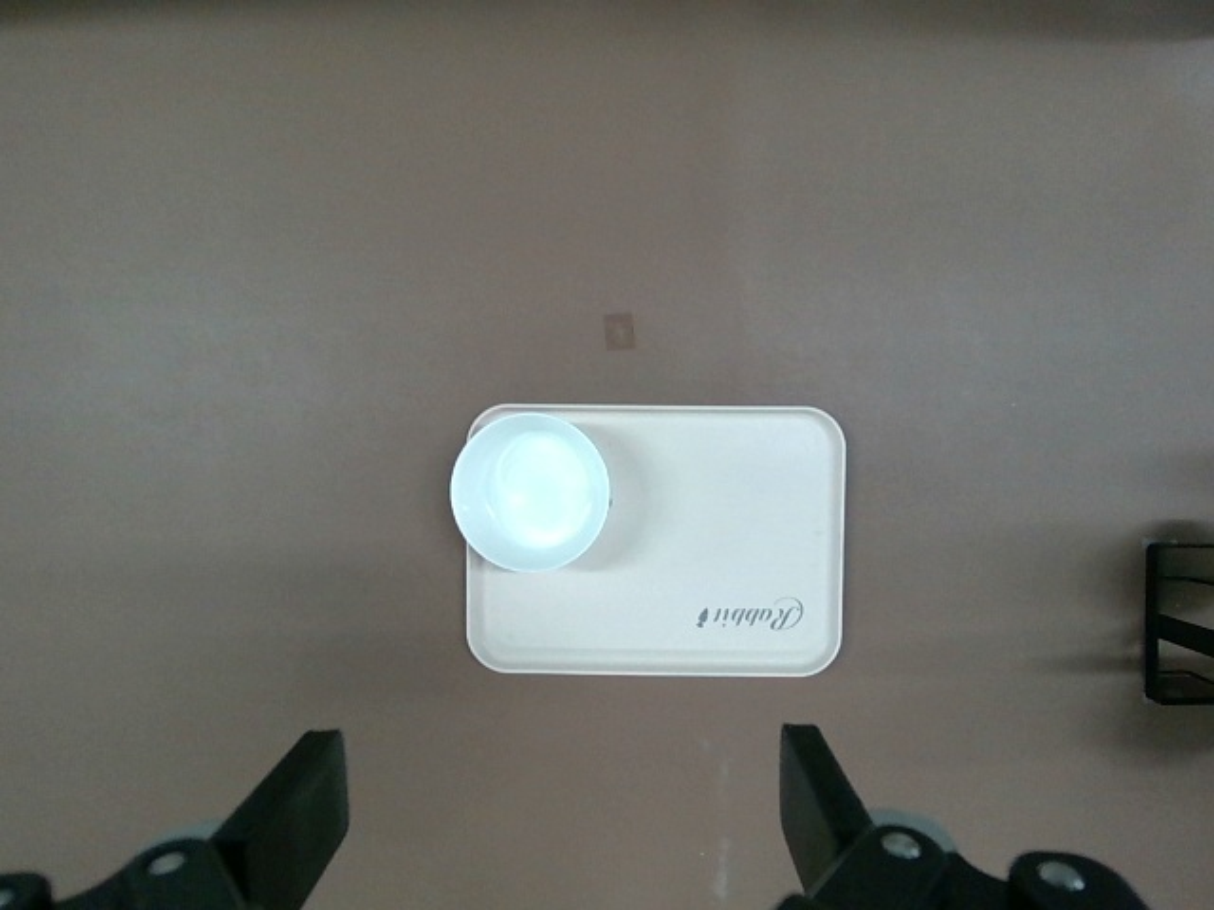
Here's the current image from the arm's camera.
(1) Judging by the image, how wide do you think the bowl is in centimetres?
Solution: From the image, the width of the bowl is estimated at 12.0 cm.
